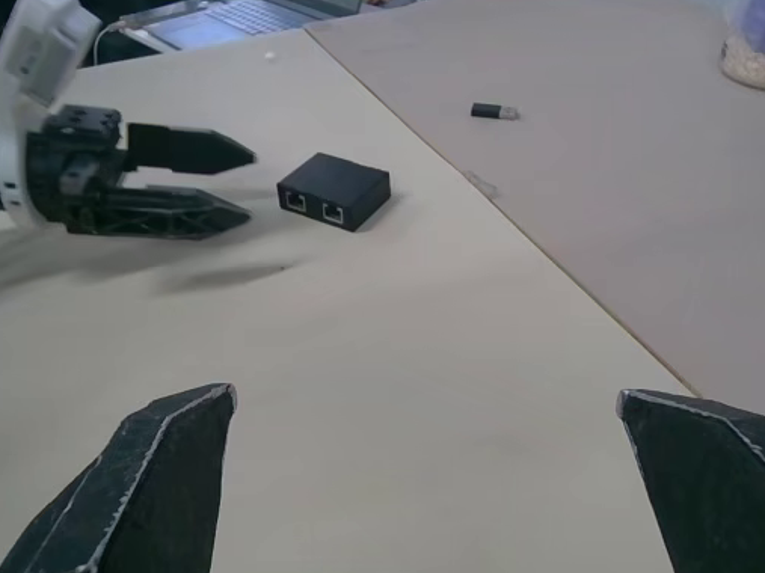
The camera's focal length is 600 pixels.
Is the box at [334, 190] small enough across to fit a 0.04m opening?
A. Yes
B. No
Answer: B
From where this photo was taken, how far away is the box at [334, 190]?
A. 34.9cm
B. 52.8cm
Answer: A
